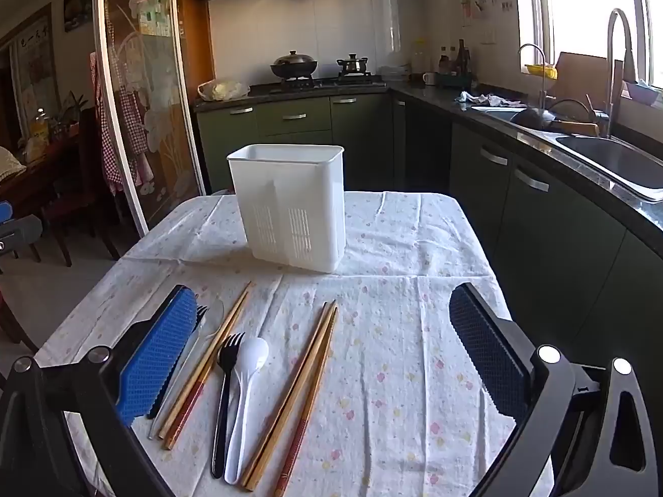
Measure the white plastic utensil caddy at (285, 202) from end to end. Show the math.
True span ≈ 16.3 cm
Endpoints: (285, 144), (287, 263)
Span in the image = √((287 - 285)² + (263 - 144)²) = 119 px
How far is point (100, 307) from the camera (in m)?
0.351
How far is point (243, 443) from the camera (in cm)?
19.9
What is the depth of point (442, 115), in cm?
109.0
